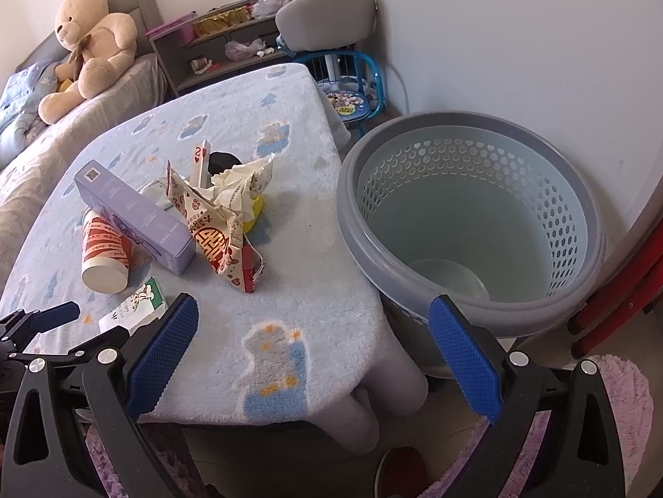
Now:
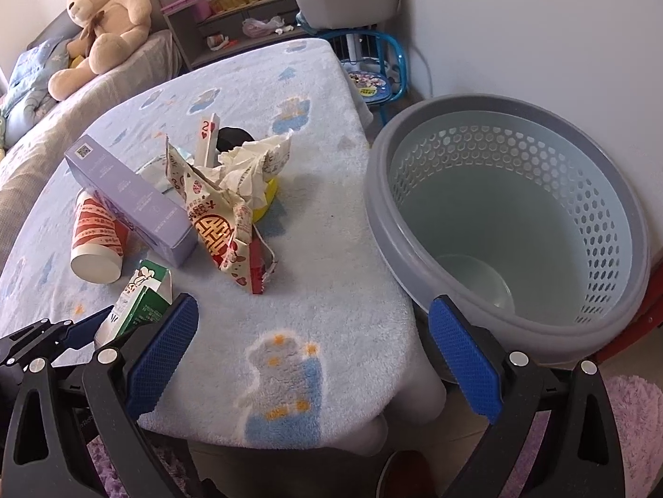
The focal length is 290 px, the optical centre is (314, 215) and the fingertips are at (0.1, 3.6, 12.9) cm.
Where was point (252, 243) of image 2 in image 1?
[243, 248]
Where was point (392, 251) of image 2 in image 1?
[361, 253]
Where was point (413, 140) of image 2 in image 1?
[380, 156]
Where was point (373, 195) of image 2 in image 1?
[342, 207]
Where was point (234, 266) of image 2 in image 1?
[230, 268]
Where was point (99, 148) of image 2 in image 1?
[106, 171]
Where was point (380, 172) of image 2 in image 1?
[348, 186]
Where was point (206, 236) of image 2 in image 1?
[204, 246]
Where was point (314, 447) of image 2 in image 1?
[303, 418]
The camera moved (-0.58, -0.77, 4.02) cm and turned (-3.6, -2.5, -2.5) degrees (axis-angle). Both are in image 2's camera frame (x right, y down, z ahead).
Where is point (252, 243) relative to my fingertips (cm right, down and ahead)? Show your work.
In image 1: (243, 248)
Lens distortion: small
Corrected for the turn = (243, 248) rotated by (3.6, 2.5, 2.5) degrees = (256, 227)
Shift in y = 227 − 243 = -16 px
Pixels from centre = 227 − 215 = 12 px
Depth = (focal length × move down − pixels from centre × move ahead) ÷ shift = (290 × (-0.77) − 12 × 4.02) ÷ (-16) = (-223.3 − 48.24) ÷ (-16) = -271.54 ÷ (-16) = 17.0 cm
Right of the camera = (x − centre x) × depth ÷ focal length = (252 − 314) × 17.0 ÷ 290 = -3.6 cm
Down from the camera = (y − centre y) × depth ÷ focal length = (243 − 215) × 17.0 ÷ 290 = 1.6 cm
From the fingertips = (right, down, depth) − fingertips = (-3.6, 1.6, 17.0) − (0.1, 3.6, 12.9) = (-3.7, -2.0, 4.1) cm
Between the fingers? no
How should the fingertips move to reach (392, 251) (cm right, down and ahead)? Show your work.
In image 1: (361, 253)
Lens distortion: too large to triangulate
Depth ≈ 16.2 cm
Right of the camera = (x − centre x) × depth ÷ focal length = (392 − 314) × 16.2 ÷ 290 = 4.4 cm
Down from the camera = (y − centre y) × depth ÷ focal length = (251 − 215) × 16.2 ÷ 290 = 2.0 cm
From the fingertips = (right, down, depth) − fingertips = (4.4, 2.0, 16.2) − (0.1, 3.6, 12.9) = (4.3, -1.6, 3.3) cm
Between the fingers? no
